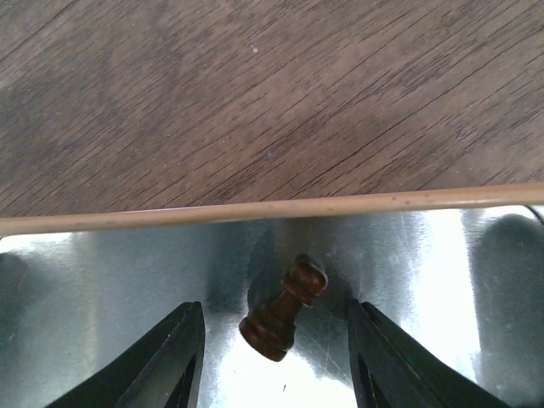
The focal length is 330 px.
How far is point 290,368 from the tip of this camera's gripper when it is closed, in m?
0.019

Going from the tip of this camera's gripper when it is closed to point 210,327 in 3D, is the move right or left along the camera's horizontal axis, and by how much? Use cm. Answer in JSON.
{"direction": "left", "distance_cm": 2.1}

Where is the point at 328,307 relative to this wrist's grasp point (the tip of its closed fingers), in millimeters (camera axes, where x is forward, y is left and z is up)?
(7, -16, 3)

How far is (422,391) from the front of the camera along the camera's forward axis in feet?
0.175

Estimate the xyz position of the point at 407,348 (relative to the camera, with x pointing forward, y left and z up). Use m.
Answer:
(0.066, -0.027, -0.029)

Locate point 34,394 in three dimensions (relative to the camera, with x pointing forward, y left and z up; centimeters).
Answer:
(11.1, 8.0, -6.4)

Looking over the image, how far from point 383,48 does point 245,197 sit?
0.212 ft

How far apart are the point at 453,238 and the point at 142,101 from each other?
10.8 centimetres

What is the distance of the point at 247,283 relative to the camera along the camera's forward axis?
10.4 centimetres

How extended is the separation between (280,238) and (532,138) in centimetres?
8.3

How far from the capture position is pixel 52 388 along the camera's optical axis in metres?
0.110

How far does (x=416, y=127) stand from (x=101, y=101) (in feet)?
0.343

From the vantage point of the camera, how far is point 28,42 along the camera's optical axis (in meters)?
0.115

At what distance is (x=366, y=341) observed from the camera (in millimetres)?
80

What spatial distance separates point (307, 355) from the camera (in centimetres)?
10.3

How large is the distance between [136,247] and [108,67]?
0.062 metres

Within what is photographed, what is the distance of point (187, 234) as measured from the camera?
0.106 meters

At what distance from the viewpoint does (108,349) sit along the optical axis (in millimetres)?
109

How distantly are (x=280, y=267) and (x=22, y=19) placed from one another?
12.4 centimetres

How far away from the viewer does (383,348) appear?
6.9cm

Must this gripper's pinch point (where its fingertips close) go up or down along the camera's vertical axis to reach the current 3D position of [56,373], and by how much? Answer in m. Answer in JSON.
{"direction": "down", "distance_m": 0.023}

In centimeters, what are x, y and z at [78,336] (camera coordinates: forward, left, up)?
(11.0, 6.4, -4.4)
